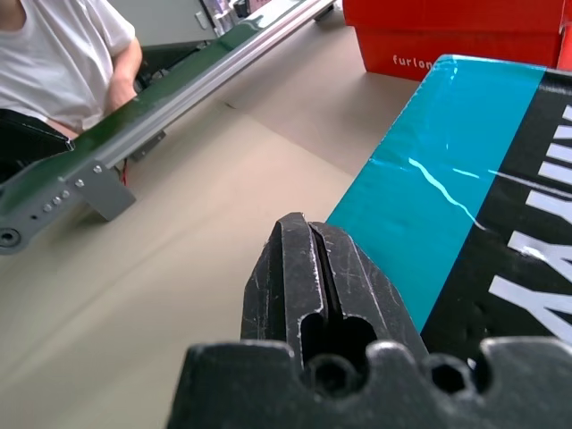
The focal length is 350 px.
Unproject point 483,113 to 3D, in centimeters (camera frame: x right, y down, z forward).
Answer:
(7.9, -3.9, 13.7)

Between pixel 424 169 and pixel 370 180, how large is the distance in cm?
1.9

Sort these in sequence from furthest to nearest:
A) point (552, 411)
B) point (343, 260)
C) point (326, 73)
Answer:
1. point (326, 73)
2. point (343, 260)
3. point (552, 411)

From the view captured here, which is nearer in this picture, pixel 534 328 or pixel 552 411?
pixel 552 411

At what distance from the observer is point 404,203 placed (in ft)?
0.393

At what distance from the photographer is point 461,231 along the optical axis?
0.369 ft

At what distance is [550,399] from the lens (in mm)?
51

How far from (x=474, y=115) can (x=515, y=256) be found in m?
0.063

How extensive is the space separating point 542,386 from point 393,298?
0.083ft

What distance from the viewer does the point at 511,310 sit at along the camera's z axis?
0.099 metres

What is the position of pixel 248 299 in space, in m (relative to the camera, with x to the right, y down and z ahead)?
(-0.007, 0.018, 0.074)

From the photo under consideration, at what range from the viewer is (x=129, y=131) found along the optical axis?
0.373m

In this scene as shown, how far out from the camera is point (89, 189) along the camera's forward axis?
0.344 metres

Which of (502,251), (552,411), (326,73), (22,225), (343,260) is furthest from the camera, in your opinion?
(326,73)

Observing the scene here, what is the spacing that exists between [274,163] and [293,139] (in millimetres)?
36

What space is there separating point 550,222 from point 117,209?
369mm

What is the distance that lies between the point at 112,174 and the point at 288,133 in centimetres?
18.8

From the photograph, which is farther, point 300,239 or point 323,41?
point 323,41

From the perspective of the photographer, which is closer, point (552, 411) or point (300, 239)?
point (552, 411)

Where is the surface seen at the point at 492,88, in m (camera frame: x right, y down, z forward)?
(0.086, -0.052, 0.143)

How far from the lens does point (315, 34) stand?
0.492 m

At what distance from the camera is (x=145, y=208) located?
0.367 meters

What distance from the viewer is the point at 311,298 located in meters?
0.063
